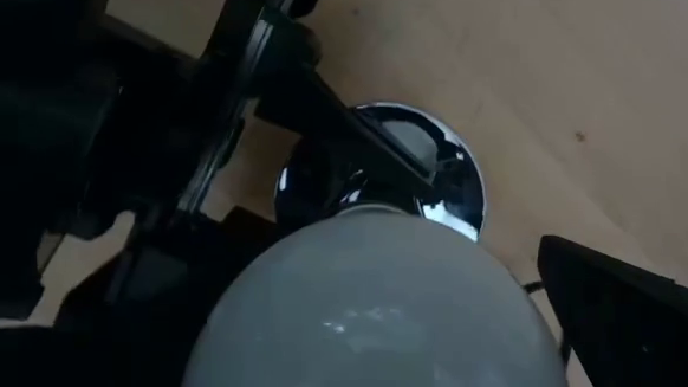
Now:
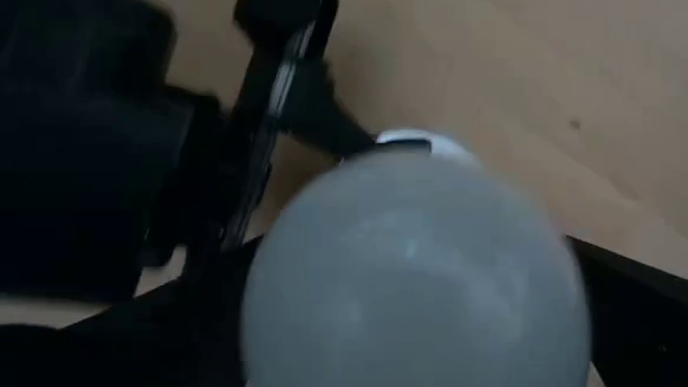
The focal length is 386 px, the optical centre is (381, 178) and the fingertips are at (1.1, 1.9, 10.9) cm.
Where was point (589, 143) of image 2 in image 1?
[588, 160]
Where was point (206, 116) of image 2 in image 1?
[159, 75]
